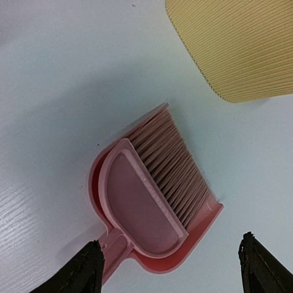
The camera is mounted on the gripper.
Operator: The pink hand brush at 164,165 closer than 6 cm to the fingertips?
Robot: No
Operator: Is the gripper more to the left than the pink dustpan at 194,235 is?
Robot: Yes
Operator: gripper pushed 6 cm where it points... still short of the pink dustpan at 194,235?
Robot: Yes
